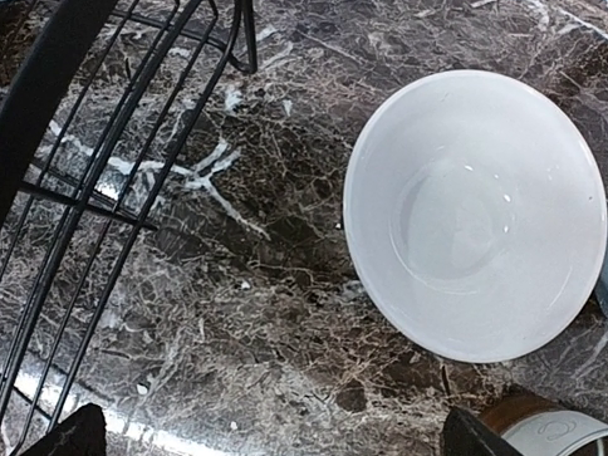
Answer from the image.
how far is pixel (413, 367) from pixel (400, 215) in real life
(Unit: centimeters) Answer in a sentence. The distance of pixel (400, 215) from pixel (413, 367) is about 7.7 centimeters.
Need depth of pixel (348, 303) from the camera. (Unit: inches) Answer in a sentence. Pixel (348, 303) lies at roughly 8.3 inches from the camera.
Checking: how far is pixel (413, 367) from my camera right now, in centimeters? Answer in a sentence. Measured from the camera, pixel (413, 367) is 20.7 centimeters away.
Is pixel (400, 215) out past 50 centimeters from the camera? No.
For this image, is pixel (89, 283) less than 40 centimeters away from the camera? Yes.
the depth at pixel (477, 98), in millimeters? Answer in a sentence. Pixel (477, 98) is at a depth of 164 millimeters.
